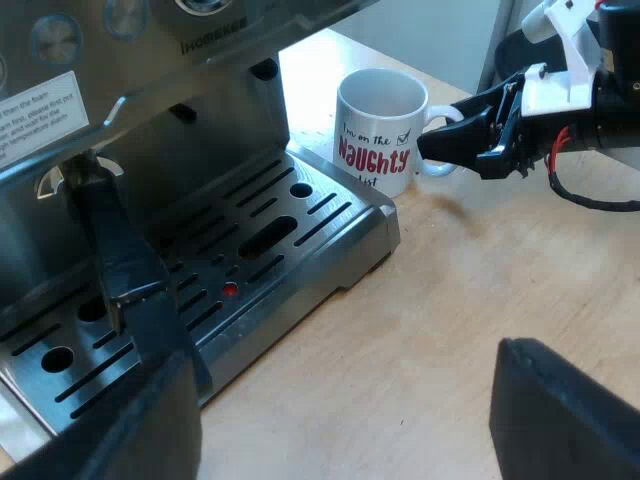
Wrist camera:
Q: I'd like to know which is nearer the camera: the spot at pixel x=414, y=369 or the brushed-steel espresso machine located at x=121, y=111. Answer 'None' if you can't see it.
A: The brushed-steel espresso machine located at x=121, y=111.
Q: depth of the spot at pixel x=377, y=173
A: Depth: 550 millimeters.
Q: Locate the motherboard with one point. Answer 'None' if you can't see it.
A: None
